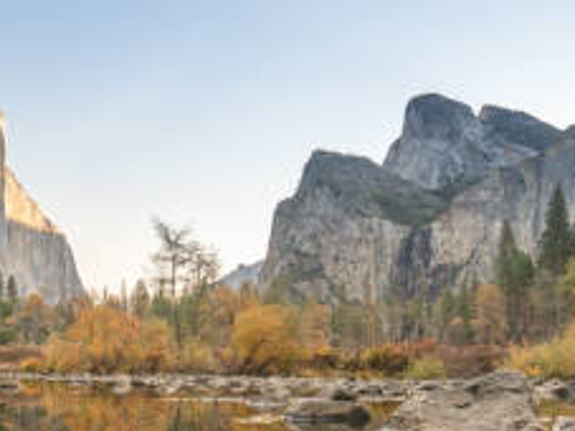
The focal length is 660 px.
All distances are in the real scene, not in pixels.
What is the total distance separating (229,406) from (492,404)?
6.92 metres

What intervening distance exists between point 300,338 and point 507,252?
4986 cm

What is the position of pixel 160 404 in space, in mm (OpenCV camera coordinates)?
(-3109, 4690, 15334)

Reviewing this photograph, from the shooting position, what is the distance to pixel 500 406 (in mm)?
10207

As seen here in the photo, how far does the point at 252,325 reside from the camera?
31466 mm

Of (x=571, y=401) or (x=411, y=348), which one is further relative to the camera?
(x=411, y=348)

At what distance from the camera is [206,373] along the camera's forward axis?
3260 cm

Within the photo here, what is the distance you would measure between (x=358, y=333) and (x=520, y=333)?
1796cm

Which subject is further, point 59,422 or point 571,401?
point 571,401

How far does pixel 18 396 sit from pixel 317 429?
9.32m

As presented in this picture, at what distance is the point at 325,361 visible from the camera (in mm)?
33333

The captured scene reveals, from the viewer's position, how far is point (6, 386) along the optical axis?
2053 centimetres

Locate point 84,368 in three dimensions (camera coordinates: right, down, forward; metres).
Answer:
(-10.50, 8.06, 32.42)

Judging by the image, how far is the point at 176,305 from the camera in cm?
4706

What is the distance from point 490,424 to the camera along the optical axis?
9670 mm

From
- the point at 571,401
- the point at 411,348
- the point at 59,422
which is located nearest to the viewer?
the point at 59,422

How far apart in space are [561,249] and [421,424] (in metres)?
58.0

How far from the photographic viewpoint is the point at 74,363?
32.4m

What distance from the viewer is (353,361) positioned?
3346cm

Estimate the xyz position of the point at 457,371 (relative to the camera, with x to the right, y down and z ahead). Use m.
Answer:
(8.25, 7.82, 31.66)

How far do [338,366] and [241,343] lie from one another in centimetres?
528

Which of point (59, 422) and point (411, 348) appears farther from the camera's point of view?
point (411, 348)

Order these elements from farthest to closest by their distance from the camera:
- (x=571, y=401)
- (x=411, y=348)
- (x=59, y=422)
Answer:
(x=411, y=348) → (x=571, y=401) → (x=59, y=422)
